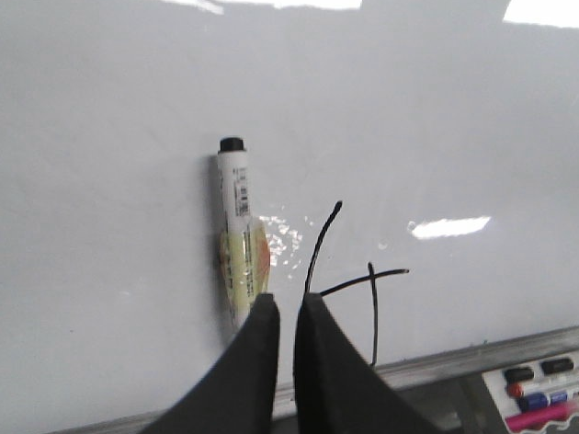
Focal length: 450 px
please estimate depth for pixel (30, 353)
1: 1.5 inches
2: 9.3 inches
3: 5.1 inches
4: 2.8 inches
Answer: 2
Can you tell how far pixel (377, 170) is from the camera?
1: 7.6 inches
2: 11.8 inches
3: 18.5 inches
4: 4.9 inches
Answer: 2
Camera distance of pixel (324, 62)?
1: 6.2 inches
2: 10.9 inches
Answer: 2
How far is pixel (539, 59) from me, looking through this camera?
1: 21.1 inches
2: 8.5 inches
3: 5.4 inches
4: 13.4 inches
Answer: 4
Which sits closer to the camera, pixel (326, 28) or pixel (479, 342), in this frame?
1: pixel (479, 342)
2: pixel (326, 28)
Answer: 2
How far back from the lens is pixel (36, 28)?
1: 14.1 inches
2: 8.6 inches
Answer: 2
